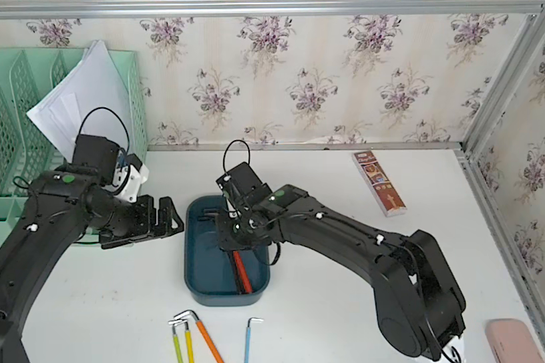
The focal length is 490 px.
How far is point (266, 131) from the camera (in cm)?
125.3
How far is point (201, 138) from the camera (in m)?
1.25
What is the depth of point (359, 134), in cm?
126.7
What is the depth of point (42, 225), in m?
0.55
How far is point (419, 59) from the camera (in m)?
1.09
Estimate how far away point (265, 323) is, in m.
0.93
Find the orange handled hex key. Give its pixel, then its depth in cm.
(202, 329), 92.2 cm
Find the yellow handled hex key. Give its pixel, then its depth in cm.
(191, 357), 88.8 cm
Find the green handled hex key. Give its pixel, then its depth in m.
(172, 325), 0.928 m
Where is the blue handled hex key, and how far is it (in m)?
(248, 330), 0.925 m
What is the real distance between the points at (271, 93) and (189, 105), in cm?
20.0
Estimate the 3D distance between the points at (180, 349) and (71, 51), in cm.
65.8
